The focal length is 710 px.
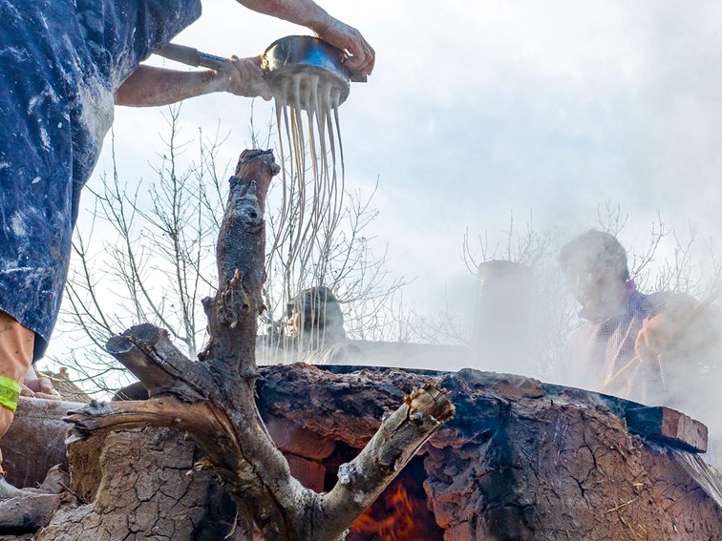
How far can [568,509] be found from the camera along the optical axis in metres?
2.00

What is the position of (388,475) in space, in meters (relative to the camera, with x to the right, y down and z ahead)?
(0.06, 0.46, 1.60)

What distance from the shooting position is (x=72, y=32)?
74.3 inches

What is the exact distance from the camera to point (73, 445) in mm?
2519

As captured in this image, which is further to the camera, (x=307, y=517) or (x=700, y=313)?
(x=700, y=313)

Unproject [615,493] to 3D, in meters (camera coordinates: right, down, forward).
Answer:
(0.75, 0.66, 2.09)

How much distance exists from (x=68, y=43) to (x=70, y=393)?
20.7 feet

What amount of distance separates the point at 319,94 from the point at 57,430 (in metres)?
1.65

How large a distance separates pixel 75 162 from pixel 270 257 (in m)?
0.66

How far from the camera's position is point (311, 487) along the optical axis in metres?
2.46

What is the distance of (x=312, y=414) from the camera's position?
2257 mm

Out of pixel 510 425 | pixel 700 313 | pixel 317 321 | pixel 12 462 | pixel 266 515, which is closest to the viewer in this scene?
pixel 266 515

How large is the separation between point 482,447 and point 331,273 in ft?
22.1

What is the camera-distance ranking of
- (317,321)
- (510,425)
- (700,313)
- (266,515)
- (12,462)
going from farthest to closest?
(317,321)
(700,313)
(12,462)
(510,425)
(266,515)

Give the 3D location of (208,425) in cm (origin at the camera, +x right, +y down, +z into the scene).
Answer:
(-32, 33, 153)

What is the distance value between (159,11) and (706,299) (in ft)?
11.0

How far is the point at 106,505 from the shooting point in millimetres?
2222

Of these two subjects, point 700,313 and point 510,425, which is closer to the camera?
point 510,425

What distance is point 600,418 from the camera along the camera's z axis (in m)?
2.20

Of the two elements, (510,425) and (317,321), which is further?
(317,321)

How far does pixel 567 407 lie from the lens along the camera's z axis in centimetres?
216

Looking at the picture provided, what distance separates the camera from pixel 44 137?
69.8 inches

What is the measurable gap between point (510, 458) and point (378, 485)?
0.58m
